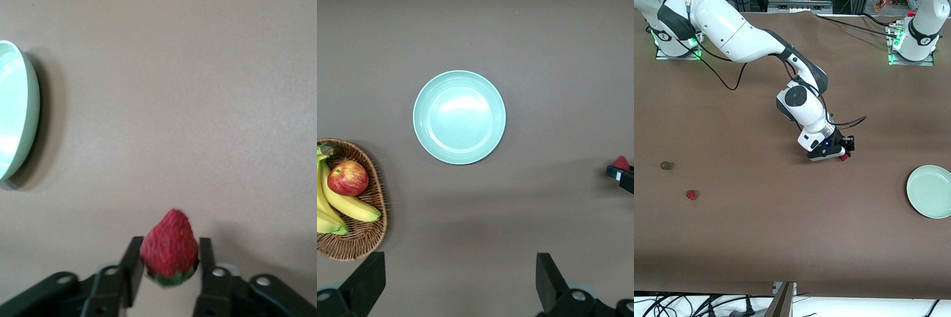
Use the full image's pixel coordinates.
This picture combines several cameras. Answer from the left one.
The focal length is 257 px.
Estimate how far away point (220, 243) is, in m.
0.189
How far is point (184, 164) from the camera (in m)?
0.212
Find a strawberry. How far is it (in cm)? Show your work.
Location: (169, 247)
Edge pixels: (148, 275), (192, 231)
Size in the image = sqrt((192 - 148)^2 + (275 - 231)^2) = 62 px
Actual size ≈ 3.0 cm
Depth = focal length * actual size / size in the image = 257 * 3.0 / 62 = 12.4 cm
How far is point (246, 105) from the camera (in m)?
0.188
